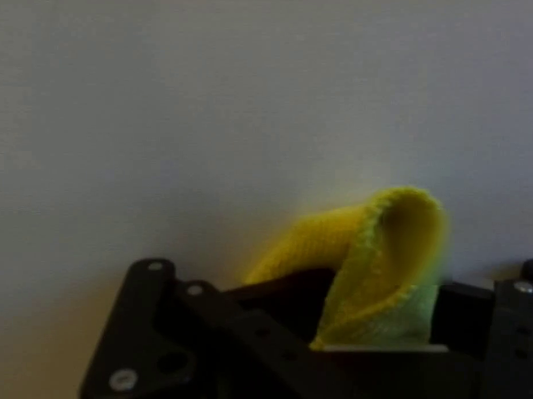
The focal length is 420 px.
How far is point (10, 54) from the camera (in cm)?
11.8
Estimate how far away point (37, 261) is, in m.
0.137
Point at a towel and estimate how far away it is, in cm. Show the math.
Location: (374, 240)
Opposite edges: (253, 269), (440, 266)
Size in the image = sqrt((440 - 253)**2 + (269 - 266)**2) = 187 px
Real size ~ 5.8 cm
Distance = focal length * real size / size in the image = 420 * 5.8 / 187 = 13.0 cm
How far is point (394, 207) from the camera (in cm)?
12.6
